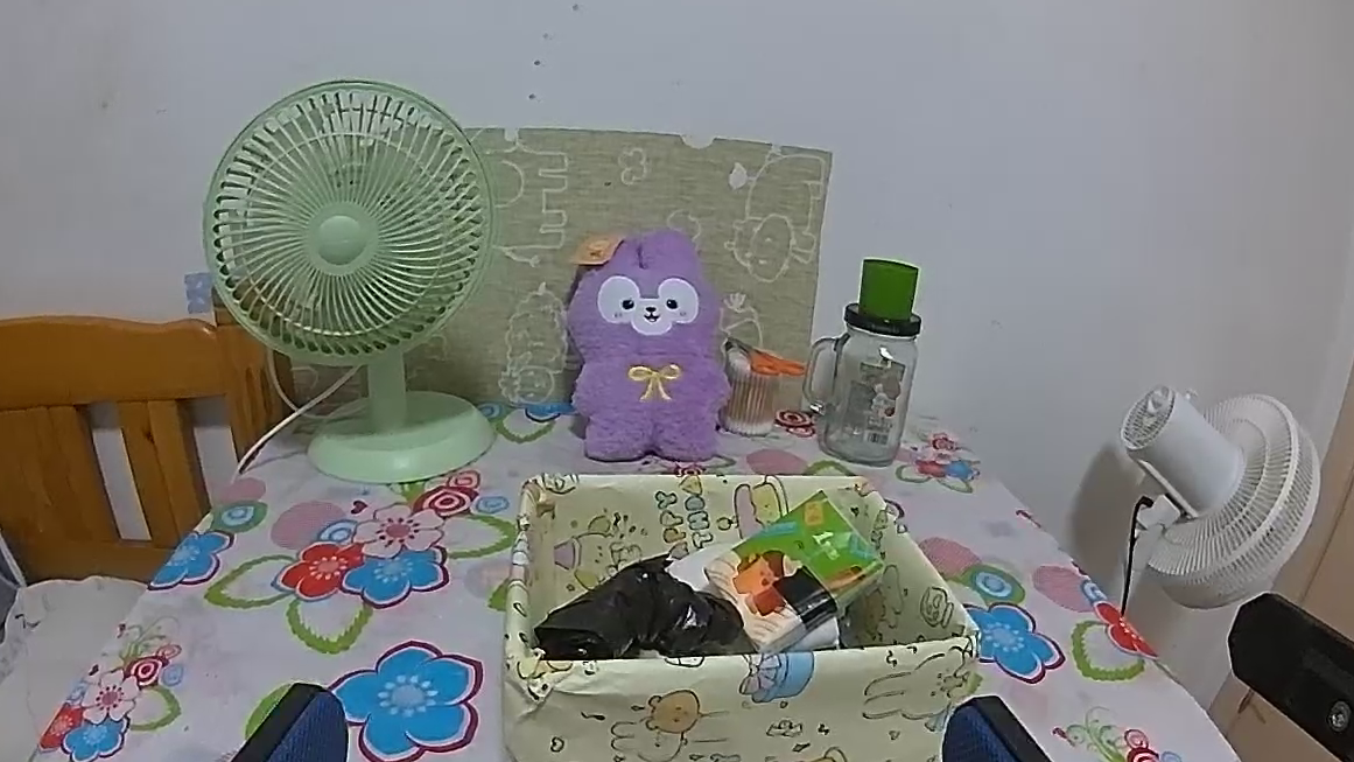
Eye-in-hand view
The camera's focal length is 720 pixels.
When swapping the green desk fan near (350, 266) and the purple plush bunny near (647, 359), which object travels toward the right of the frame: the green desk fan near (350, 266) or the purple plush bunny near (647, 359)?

the green desk fan

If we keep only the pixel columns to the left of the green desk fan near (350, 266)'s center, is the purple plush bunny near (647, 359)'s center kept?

no

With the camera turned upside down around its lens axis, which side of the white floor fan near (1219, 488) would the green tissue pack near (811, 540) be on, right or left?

right

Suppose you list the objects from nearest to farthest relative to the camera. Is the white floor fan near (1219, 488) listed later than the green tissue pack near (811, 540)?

yes

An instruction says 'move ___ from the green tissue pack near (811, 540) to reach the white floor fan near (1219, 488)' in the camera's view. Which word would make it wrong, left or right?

left

